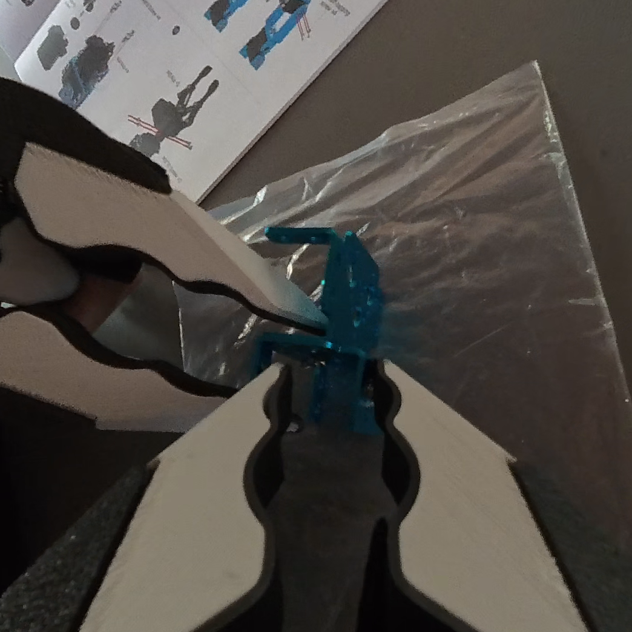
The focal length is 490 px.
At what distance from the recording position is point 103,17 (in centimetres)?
35.0

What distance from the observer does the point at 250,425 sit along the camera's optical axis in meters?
0.103

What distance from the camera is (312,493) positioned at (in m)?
0.187

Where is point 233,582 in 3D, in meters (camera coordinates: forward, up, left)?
(0.065, -0.039, 0.012)

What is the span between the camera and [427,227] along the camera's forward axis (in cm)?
20.4

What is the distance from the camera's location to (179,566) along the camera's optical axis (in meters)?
0.069

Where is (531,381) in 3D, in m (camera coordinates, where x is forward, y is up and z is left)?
(0.165, -0.025, -0.076)

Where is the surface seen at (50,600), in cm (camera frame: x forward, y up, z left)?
(6.4, -4.1, 3.7)

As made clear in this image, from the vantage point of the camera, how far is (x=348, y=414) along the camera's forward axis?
0.173m

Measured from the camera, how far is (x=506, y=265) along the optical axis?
7.23 inches

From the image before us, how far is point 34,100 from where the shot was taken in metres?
0.154

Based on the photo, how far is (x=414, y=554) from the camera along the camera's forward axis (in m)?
0.069
